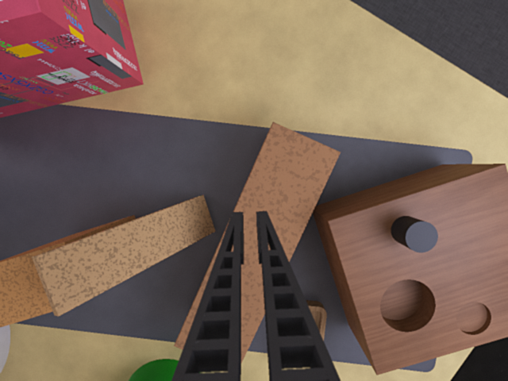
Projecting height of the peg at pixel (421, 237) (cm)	2.4 cm
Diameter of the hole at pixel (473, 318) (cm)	3.0 cm
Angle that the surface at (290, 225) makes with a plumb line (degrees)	90 deg
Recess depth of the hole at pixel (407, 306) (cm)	1.9 cm
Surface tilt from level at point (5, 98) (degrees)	90 deg
